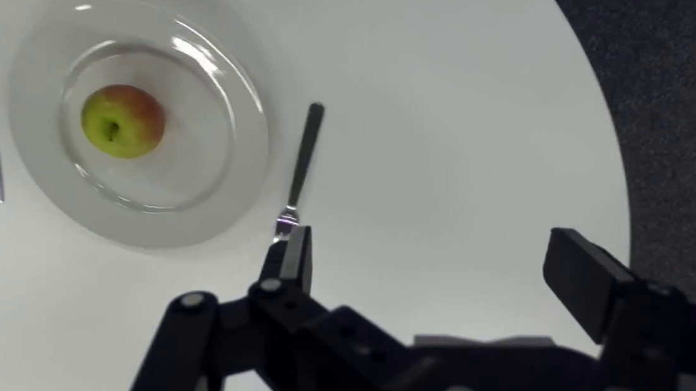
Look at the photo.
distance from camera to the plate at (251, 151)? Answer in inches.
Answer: The camera is 17.5 inches from the plate at (251, 151).
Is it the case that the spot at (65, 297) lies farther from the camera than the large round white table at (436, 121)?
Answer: yes
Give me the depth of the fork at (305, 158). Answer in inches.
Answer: The depth is 18.3 inches.
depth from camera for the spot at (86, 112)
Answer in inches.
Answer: 14.7 inches.
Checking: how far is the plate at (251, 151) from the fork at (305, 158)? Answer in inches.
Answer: My estimate is 2.3 inches.
